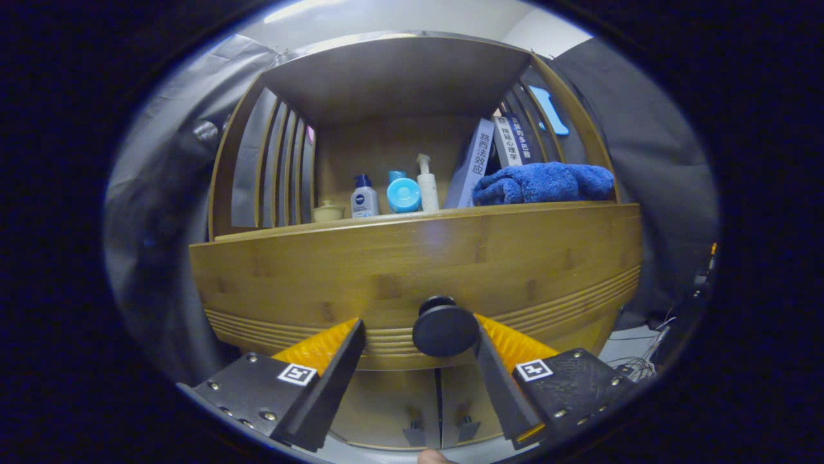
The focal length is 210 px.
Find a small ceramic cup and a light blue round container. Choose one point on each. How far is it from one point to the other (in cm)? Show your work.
Small ceramic cup: pixel (329, 211), depth ≈ 42.8 cm
Light blue round container: pixel (403, 194), depth ≈ 18.6 cm
Offset in the image plane ≈ 18.0 cm
Depth offset = 42.8 - 18.6 = 24.2 cm
Total distance = √(offset in the image plane² + depth offset²) = √(18.0² + 24.2²) = 30.2 cm
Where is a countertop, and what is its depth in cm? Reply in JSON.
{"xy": [425, 214], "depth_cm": 17.5}
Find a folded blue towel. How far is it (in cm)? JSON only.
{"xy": [544, 183], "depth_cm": 18.8}
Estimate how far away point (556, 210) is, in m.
0.171
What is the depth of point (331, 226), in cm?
17.2
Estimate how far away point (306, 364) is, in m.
0.078
